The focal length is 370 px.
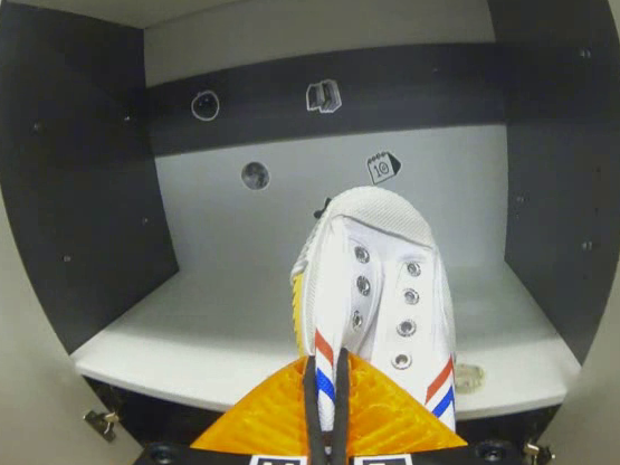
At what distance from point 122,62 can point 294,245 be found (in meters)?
0.379

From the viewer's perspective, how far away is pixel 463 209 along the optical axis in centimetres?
41.4

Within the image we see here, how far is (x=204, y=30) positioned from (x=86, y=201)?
29.7 centimetres

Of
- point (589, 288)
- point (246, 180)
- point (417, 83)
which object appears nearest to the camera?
point (589, 288)

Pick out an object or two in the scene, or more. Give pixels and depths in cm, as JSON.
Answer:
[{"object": "small round disc", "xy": [467, 377], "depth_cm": 23.9}]

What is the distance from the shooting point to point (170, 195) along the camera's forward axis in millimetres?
488

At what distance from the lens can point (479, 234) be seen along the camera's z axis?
420 millimetres

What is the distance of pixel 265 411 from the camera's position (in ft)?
0.327

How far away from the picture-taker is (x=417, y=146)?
0.400m

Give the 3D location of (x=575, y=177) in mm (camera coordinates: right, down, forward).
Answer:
(221, -48, 233)

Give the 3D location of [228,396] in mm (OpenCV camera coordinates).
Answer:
(-67, 152, 257)

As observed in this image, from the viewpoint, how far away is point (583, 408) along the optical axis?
0.180m

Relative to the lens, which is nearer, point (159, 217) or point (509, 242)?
point (509, 242)

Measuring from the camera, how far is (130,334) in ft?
1.147

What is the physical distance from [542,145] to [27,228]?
1.696 feet

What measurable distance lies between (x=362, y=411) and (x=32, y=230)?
1.134ft

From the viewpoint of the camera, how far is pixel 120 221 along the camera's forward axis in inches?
16.17

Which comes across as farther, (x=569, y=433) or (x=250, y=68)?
(x=250, y=68)
